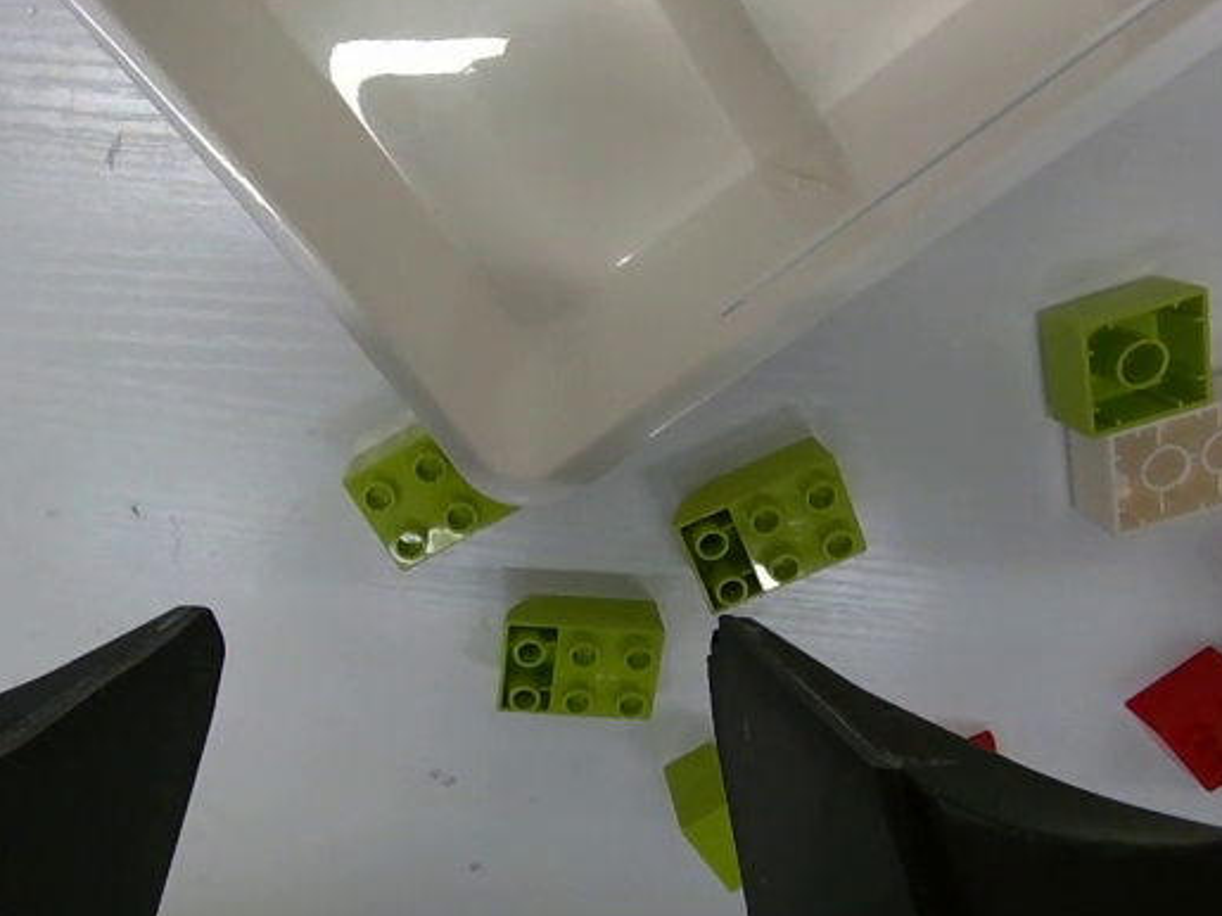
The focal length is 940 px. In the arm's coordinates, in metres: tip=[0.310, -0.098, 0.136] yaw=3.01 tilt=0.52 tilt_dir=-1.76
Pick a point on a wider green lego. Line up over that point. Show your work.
Wider green lego: pixel (767, 523)
Where the gripper would land: (458, 456)
Gap right in the image: about 0.085 m
Gap up in the image: about -0.020 m
Image right, in the arm's axes = (cos(yaw), sin(yaw)) = (cos(3.01), sin(3.01)) = (-0.991, 0.131)
Image up, in the arm's axes = (-sin(yaw), cos(yaw)) = (-0.131, -0.991)
Move = gap right * image right + gap up * image up = 0.085 * (-0.991, 0.131) + (-0.020) * (-0.131, -0.991) = (-0.082, 0.031) m
Target = tip + move = (0.310, -0.098) + (-0.082, 0.031) = (0.228, -0.067) m
Distance to move = sqrt((-0.082)^2 + 0.031^2) = 0.088 m
Lined up before the move (within 0.02 m)? 0.088 >= 0.02, so no
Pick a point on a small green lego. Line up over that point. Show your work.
Small green lego: pixel (1125, 350)
Where the gripper would land: (458, 456)
Gap right in the image: about 0.172 m
Gap up in the image: about 0.029 m
Image right, in the arm's axes = (cos(yaw), sin(yaw)) = (cos(3.01), sin(3.01)) = (-0.991, 0.131)
Image up, in the arm's axes = (-sin(yaw), cos(yaw)) = (-0.131, -0.991)
Move = gap right * image right + gap up * image up = 0.172 * (-0.991, 0.131) + 0.029 * (-0.131, -0.991) = (-0.174, -0.006) m
Target = tip + move = (0.310, -0.098) + (-0.174, -0.006) = (0.136, -0.104) m
Distance to move = sqrt((-0.174)^2 + (-0.006)^2) = 0.174 m
Lined up before the move (within 0.02 m)? 0.174 >= 0.02, so no
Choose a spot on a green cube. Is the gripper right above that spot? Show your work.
Green cube: pixel (694, 781)
Where the gripper would land: (458, 456)
Gap right in the image: about 0.074 m
Gap up in the image: about -0.112 m
Image right, in the arm's axes = (cos(yaw), sin(yaw)) = (cos(3.01), sin(3.01)) = (-0.991, 0.131)
Image up, in the arm's axes = (-sin(yaw), cos(yaw)) = (-0.131, -0.991)
Move = gap right * image right + gap up * image up = 0.074 * (-0.991, 0.131) + (-0.112) * (-0.131, -0.991) = (-0.059, 0.121) m
Target = tip + move = (0.310, -0.098) + (-0.059, 0.121) = (0.251, 0.023) m
Distance to move = sqrt((-0.059)^2 + 0.121^2) = 0.135 m
Lined up (within 0.02 m)? 0.135 >= 0.02, so no
